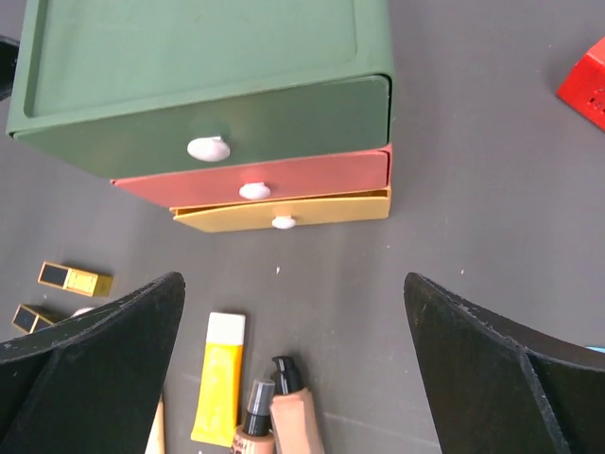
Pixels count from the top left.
Would moving the gripper to the right take it away from the green top drawer located at (123, 80)? Answer yes or no. yes
is the yellow-orange tube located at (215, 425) within 140 mm of the gripper fingertips, measured straight-line? Answer yes or no. no
Answer farther or closer: relative to the camera, which way must the yellow-orange tube move to reach the green top drawer located at (123, 80)? closer
To get the green top drawer located at (123, 80) onto the yellow-orange tube, is the required image direction down or up? down
